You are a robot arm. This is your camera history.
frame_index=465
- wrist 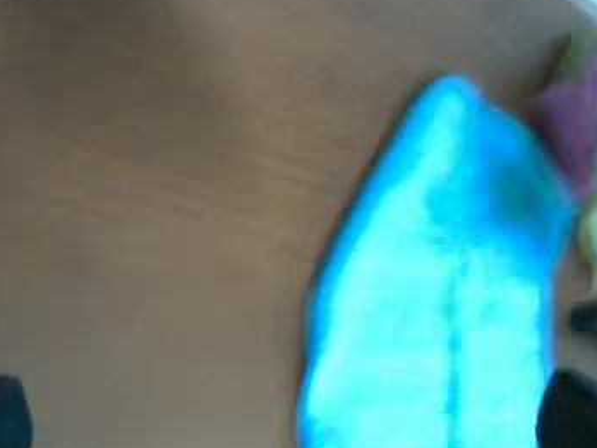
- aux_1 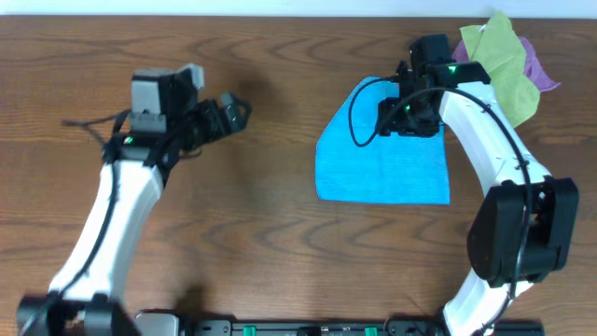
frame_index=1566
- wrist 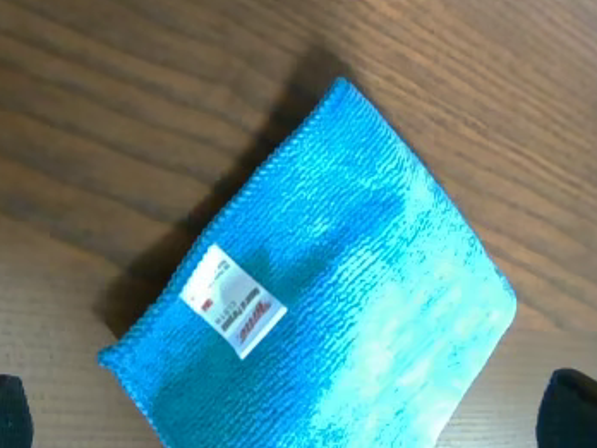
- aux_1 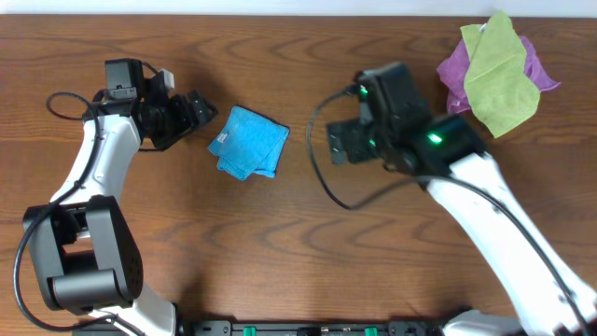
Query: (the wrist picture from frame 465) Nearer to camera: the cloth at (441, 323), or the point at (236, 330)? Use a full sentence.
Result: Looking at the cloth at (441, 323) and the point at (236, 330), what sits nearer the lens is the point at (236, 330).
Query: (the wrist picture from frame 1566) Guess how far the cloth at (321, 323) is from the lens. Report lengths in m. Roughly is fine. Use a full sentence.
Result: The range from the camera to the cloth at (321, 323) is 0.18 m.
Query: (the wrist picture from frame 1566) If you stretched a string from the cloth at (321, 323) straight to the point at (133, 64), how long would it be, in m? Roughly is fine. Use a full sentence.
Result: The distance of the cloth at (321, 323) from the point at (133, 64) is about 0.10 m.
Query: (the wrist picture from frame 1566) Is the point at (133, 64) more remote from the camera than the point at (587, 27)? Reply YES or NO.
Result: NO.
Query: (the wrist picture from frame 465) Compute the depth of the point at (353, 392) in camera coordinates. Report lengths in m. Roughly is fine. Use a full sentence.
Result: The point at (353, 392) is at a depth of 0.37 m.
